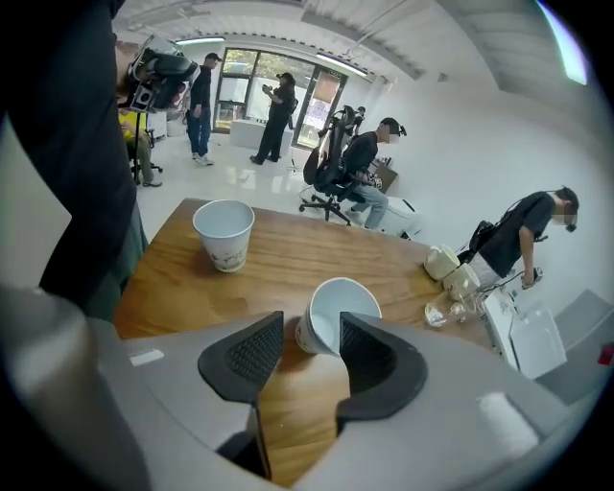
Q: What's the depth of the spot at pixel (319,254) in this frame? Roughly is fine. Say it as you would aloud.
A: one foot
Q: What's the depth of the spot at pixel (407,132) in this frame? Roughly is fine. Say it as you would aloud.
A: six feet
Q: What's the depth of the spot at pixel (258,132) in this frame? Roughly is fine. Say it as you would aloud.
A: nine feet
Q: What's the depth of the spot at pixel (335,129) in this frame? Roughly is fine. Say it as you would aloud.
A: three feet
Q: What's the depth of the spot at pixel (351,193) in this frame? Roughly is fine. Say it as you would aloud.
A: five feet
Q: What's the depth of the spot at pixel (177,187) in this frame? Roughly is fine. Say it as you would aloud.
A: four feet
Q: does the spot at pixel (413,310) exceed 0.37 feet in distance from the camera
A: yes
